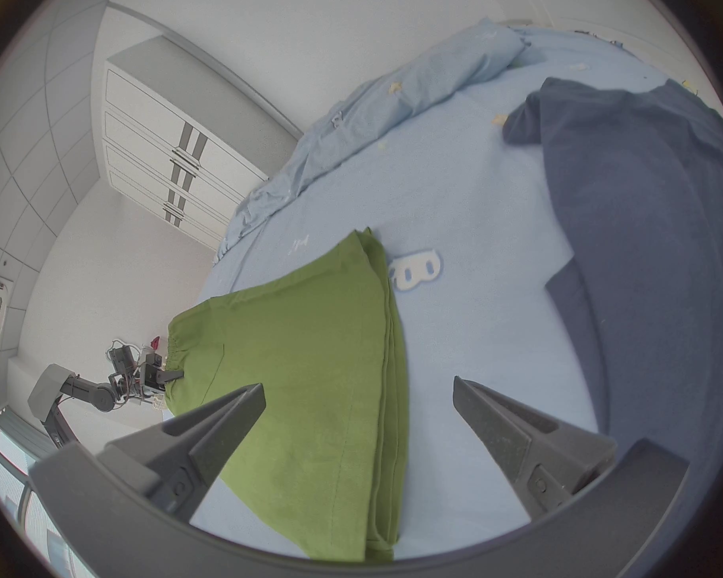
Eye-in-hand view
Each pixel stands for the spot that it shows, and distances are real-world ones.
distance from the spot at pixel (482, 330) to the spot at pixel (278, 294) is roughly 217 millimetres
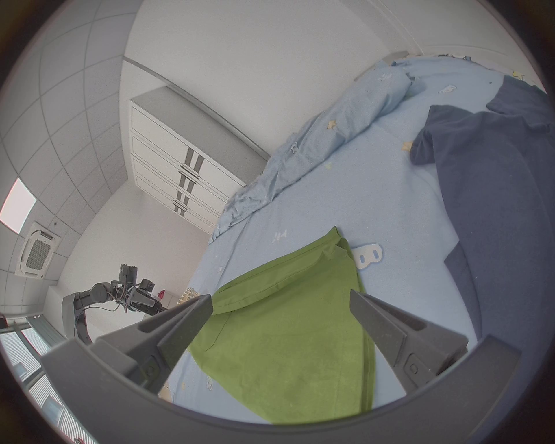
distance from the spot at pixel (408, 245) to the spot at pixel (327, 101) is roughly 1424 millimetres
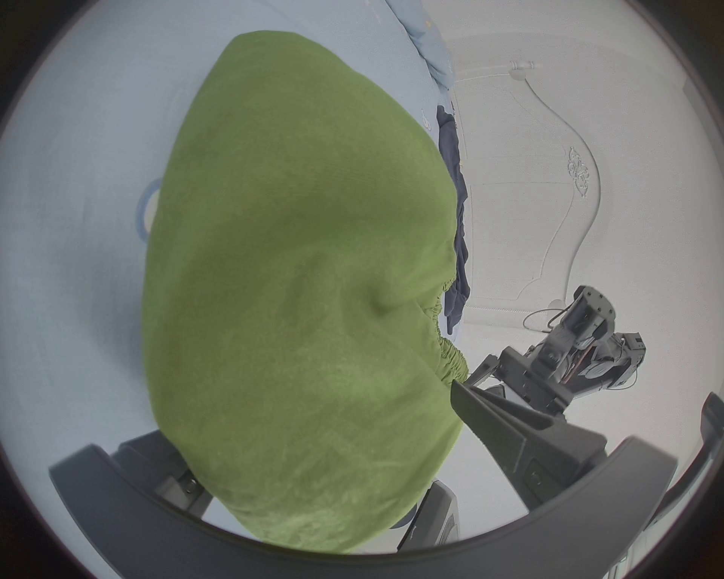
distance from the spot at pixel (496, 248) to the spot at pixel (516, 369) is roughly 701 millimetres
